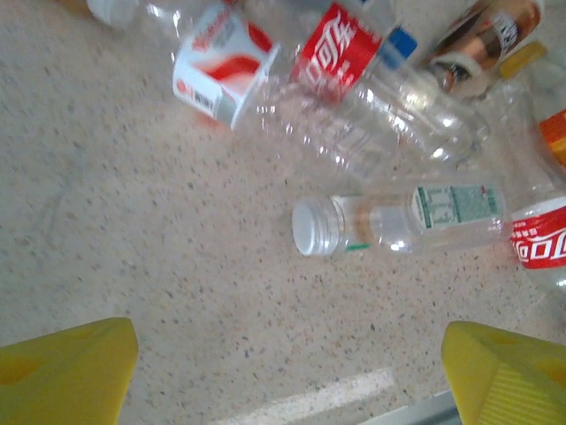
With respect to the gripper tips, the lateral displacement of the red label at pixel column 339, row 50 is 0.035 m right.
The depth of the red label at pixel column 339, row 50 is 0.244 m.
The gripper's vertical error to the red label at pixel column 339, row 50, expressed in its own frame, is 0.064 m up.
